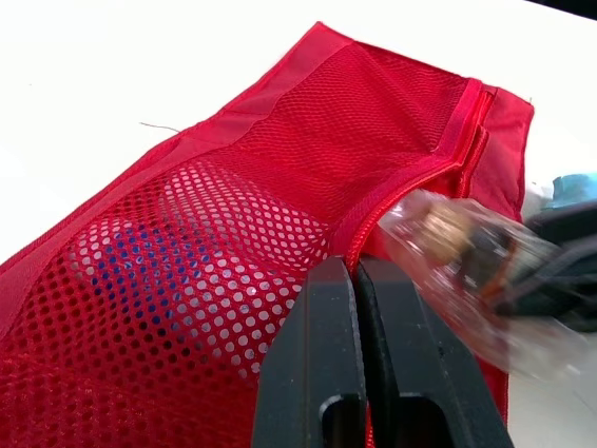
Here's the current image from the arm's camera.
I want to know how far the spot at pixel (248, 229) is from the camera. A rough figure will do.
13 cm
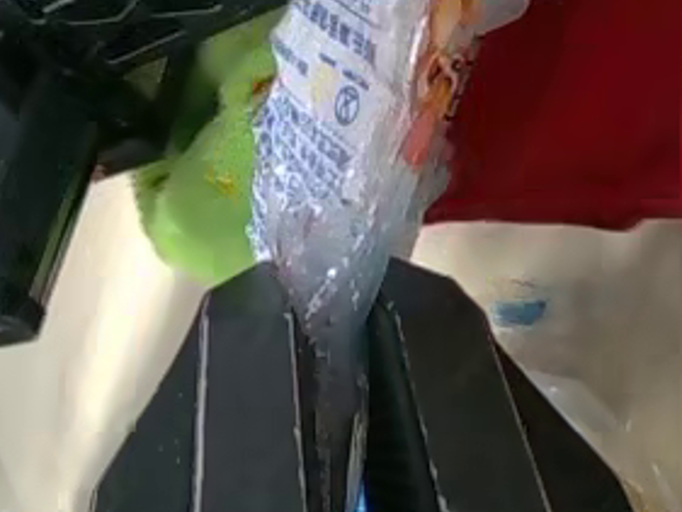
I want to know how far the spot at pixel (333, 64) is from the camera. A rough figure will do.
9 cm
